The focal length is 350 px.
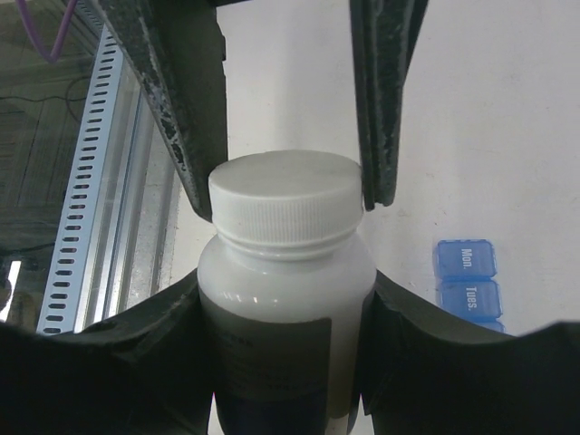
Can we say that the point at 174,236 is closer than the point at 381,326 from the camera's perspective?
No

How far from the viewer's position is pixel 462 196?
0.949 feet

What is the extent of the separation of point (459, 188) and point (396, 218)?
0.057m

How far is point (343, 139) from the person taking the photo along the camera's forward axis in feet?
1.052

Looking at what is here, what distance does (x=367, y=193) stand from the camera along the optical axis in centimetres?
8.8

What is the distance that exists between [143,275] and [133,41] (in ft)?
0.911

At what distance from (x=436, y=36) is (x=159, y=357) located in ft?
1.218

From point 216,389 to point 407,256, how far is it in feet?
0.692

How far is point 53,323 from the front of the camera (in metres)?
0.321

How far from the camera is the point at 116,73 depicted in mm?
391

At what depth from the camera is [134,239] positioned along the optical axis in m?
0.330

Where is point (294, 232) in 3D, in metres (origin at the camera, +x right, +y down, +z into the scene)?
(0.001, 0.003, 0.075)

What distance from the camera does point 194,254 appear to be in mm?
313

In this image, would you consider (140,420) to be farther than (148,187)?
No

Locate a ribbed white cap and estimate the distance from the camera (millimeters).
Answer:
(283, 207), 73 millimeters

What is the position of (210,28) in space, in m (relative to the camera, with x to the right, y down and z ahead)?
(-0.025, -0.058, 0.107)

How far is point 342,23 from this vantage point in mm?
356

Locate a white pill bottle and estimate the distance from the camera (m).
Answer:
(285,282), 0.081 m

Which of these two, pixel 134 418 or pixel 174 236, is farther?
pixel 174 236
